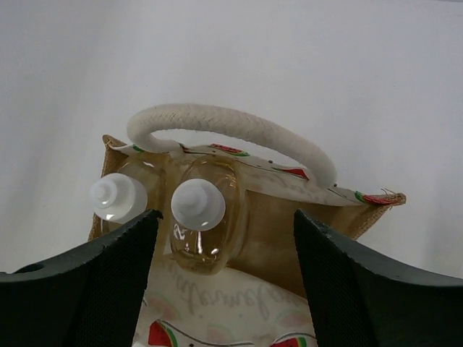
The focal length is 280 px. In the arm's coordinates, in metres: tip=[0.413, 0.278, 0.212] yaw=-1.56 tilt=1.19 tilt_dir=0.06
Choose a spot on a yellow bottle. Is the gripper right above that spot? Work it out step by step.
Yellow bottle: pixel (210, 207)
Going straight down, the gripper lands at: (233, 226)
Gap right in the picture ≈ -0.011 m
Gap up in the picture ≈ 0.007 m
Picture right, in the arm's axes = (cos(yaw), sin(yaw)) = (cos(-1.56), sin(-1.56)) = (0.011, -1.000)
Picture up, in the arm's axes = (-sin(yaw), cos(yaw)) = (1.000, 0.011)
Move = gap right × picture right + gap up × picture up = -0.011 × (0.011, -1.000) + 0.007 × (1.000, 0.011) = (0.007, 0.011) m
Goal = tip + move = (0.413, 0.278) + (0.007, 0.011) = (0.420, 0.289) m
Distance to move = √(0.007² + 0.011²) = 0.013 m
Lined up (within 0.02 m)? 0.013 < 0.02, so yes
